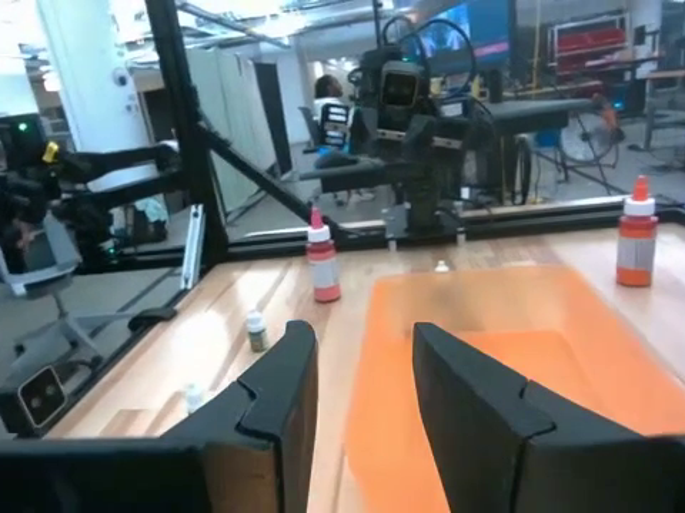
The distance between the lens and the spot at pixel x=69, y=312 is 254.5 centimeters.
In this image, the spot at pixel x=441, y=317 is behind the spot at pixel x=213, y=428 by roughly 42.0 centimeters.
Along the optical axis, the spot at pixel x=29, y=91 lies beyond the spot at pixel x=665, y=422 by 382.2 centimeters.
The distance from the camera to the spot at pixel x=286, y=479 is 6.5 centimeters.
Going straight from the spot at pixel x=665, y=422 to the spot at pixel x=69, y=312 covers 286.8 centimeters.
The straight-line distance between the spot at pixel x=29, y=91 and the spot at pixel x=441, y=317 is 495.1 centimeters.
